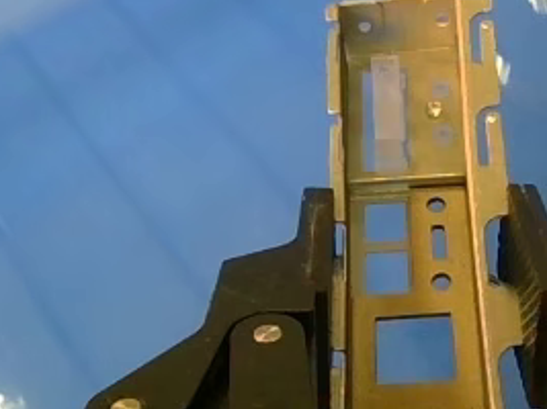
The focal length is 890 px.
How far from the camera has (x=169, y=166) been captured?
0.236 m

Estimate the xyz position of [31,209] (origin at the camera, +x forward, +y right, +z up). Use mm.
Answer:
(235, -61, -1)

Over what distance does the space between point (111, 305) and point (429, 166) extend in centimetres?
8.7

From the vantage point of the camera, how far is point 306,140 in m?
0.233

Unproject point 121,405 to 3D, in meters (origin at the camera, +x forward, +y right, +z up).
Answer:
(0.113, -0.018, -0.025)

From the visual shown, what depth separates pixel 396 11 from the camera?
7.13 inches

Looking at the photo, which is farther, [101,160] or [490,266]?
[101,160]

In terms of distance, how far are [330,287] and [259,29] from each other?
0.142m

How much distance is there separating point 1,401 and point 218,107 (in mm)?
93

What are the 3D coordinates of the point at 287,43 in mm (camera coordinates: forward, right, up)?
(255, 5, 46)

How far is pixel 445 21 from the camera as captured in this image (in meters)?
0.179

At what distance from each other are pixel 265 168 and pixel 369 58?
0.183 feet

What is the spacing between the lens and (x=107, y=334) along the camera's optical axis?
20.8 centimetres

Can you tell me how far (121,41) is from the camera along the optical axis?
26.8 centimetres

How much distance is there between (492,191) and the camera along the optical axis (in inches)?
6.19

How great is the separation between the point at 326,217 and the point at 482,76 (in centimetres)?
4.6

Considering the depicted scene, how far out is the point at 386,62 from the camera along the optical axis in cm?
18.1

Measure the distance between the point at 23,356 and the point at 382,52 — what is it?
10.6 centimetres

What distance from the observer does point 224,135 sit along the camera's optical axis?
0.239 m
